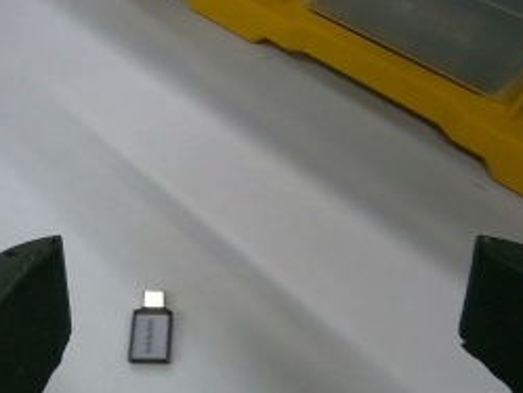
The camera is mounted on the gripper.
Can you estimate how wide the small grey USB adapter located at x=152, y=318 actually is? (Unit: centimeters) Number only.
1.4
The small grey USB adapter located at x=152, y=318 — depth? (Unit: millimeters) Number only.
164
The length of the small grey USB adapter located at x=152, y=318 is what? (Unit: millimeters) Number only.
26
